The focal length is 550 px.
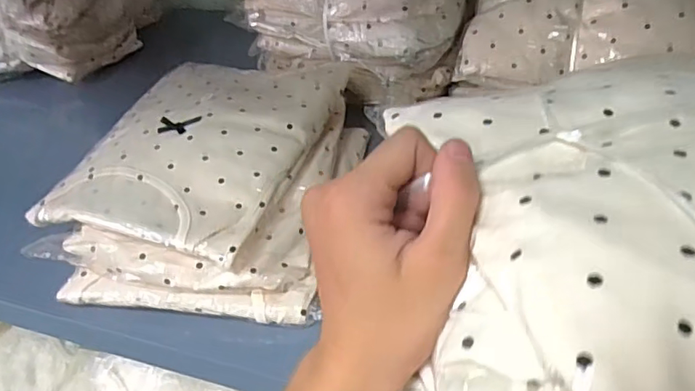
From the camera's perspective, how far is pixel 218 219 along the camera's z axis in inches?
16.66

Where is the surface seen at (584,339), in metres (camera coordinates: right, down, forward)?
(0.073, 0.045, 0.169)

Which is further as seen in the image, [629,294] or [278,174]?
[278,174]

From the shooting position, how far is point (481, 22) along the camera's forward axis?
0.562 m

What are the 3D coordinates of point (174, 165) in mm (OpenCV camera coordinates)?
(-144, -25, 457)

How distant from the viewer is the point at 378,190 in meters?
0.231

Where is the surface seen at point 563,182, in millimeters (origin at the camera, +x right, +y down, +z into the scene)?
(87, -5, 220)

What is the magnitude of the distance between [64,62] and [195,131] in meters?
0.365

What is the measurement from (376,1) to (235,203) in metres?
0.256

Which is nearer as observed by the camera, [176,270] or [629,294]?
[629,294]

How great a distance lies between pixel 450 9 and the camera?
58.2 centimetres

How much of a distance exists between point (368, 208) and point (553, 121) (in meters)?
0.102

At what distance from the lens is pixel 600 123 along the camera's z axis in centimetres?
25.1

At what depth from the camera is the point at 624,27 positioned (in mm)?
496

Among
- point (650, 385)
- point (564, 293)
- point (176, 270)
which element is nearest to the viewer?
point (650, 385)

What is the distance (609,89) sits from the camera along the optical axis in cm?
28.0

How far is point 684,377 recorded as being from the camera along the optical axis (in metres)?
0.162

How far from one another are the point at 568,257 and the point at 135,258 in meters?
0.334

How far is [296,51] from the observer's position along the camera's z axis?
628 mm

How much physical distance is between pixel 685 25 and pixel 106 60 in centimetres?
72.1

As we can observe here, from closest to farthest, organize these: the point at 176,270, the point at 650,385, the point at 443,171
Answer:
the point at 650,385
the point at 443,171
the point at 176,270

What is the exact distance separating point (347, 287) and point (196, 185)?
0.247 meters
